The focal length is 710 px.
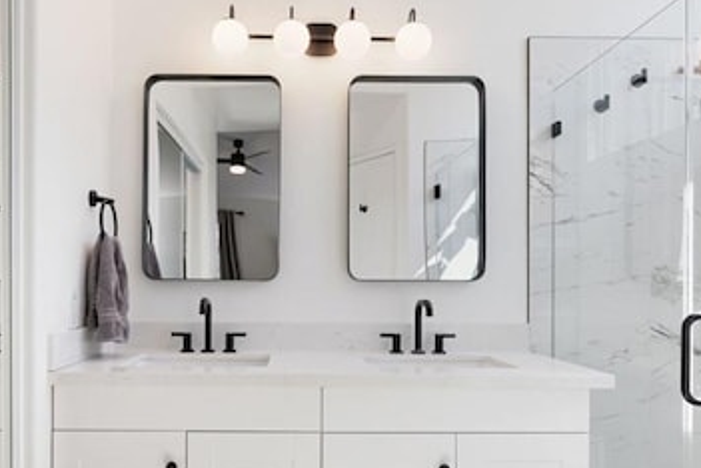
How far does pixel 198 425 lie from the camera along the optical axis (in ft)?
6.39

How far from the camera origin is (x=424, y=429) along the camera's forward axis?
2004 millimetres

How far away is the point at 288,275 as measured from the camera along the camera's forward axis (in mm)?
2611

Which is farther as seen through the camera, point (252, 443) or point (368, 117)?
point (368, 117)

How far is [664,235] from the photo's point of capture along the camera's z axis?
2.12 meters

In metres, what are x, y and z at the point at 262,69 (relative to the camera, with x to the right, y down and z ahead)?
(-0.33, -0.60, 2.65)

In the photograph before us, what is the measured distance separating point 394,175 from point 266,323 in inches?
28.0

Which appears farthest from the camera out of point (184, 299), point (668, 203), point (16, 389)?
point (184, 299)

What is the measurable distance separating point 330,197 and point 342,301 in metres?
0.38

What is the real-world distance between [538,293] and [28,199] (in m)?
1.78

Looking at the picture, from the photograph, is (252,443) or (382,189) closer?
(252,443)

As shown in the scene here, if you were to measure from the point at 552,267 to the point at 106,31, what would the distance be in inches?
71.7

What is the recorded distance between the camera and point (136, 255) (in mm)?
2549

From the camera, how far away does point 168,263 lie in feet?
8.37

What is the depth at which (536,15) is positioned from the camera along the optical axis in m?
2.76

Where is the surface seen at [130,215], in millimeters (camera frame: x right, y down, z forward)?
(-810, -69, 2569)

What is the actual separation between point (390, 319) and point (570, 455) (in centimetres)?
82

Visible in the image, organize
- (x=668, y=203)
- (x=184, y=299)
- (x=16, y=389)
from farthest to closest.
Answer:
(x=184, y=299) → (x=668, y=203) → (x=16, y=389)

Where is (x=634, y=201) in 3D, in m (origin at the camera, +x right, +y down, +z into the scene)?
(0.87, -0.09, 2.31)

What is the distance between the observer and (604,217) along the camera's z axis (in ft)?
8.13

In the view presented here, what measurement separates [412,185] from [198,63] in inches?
35.5

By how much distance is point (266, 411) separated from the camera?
197cm

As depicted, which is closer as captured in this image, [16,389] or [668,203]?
[16,389]
